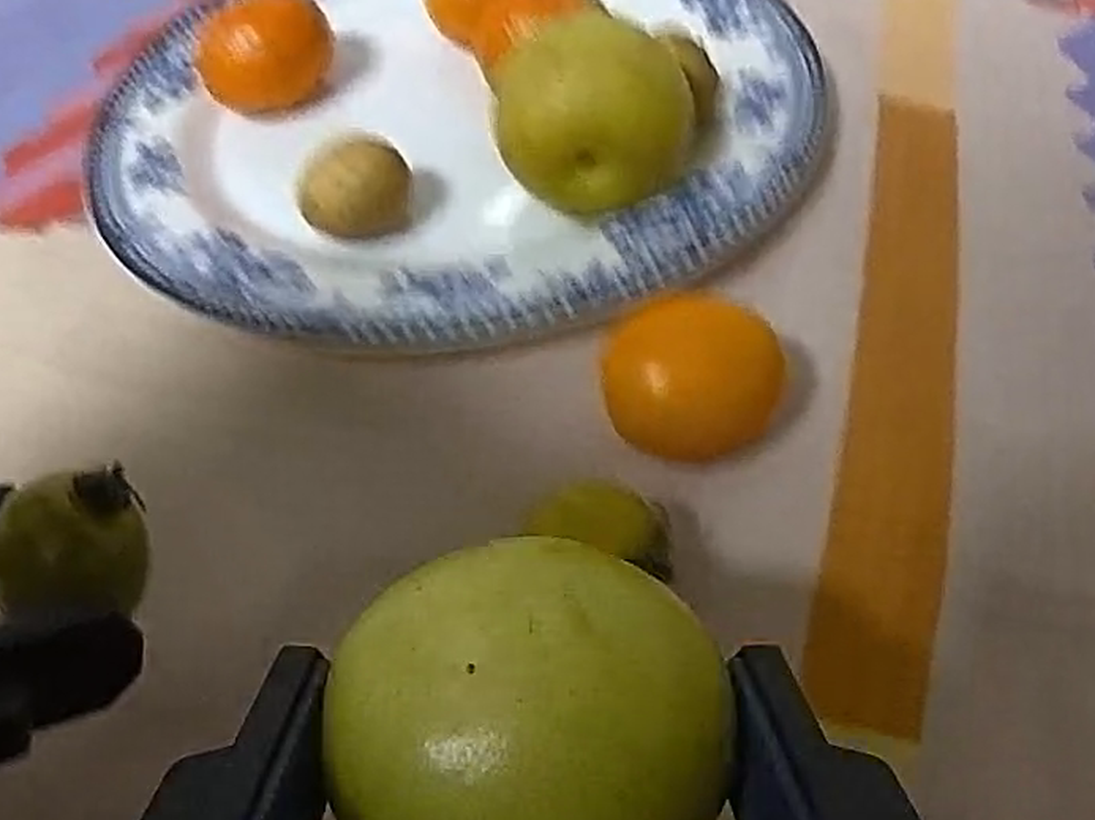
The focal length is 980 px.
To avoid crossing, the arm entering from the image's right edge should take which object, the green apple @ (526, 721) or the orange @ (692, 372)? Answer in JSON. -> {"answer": "the orange"}
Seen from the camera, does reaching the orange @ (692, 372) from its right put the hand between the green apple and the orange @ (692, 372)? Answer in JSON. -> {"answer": "no"}
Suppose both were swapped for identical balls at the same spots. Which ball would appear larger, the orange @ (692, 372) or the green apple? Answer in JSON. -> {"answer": "the green apple"}
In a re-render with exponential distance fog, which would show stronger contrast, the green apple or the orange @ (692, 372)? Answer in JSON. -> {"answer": "the green apple"}
